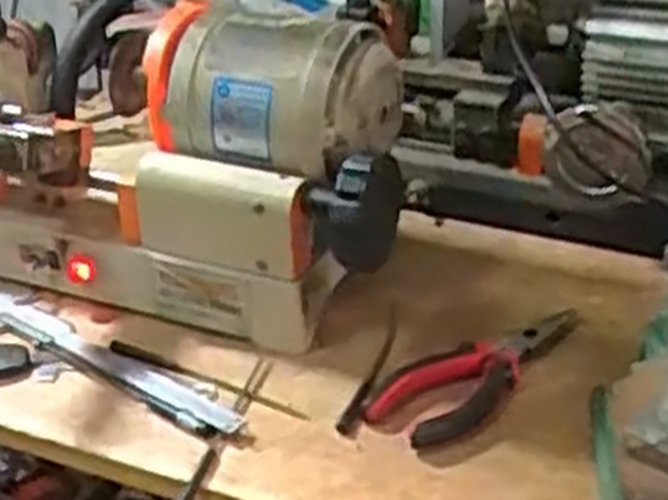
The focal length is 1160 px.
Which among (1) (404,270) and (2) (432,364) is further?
(1) (404,270)

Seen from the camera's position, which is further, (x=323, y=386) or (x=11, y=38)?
(x=11, y=38)

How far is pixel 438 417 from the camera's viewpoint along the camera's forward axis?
0.635 metres

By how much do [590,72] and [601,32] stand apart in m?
0.035

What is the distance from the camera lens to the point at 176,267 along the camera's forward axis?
70.3cm

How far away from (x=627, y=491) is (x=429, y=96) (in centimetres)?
37.5

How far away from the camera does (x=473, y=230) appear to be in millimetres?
815

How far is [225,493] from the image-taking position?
1.949ft

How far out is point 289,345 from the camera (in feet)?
2.317

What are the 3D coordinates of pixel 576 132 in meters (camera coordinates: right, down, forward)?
(0.155, -0.076, 0.756)

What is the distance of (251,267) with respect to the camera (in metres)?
0.688

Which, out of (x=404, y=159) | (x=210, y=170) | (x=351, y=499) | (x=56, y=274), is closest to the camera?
(x=351, y=499)

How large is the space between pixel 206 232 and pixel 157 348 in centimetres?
8.0

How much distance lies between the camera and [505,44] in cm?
84.3

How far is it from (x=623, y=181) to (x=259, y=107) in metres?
0.256

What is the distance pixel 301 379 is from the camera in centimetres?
68.7

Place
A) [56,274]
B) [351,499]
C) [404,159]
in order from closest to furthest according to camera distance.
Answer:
[351,499] < [56,274] < [404,159]

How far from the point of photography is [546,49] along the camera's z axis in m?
0.848

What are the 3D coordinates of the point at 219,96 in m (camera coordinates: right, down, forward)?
(-0.068, -0.092, 0.682)

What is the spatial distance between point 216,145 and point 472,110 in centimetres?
22.9

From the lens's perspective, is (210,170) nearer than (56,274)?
Yes

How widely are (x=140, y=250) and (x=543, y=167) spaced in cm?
28.3

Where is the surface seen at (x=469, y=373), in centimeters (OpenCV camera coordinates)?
(7.6, 6.9, 66.6)
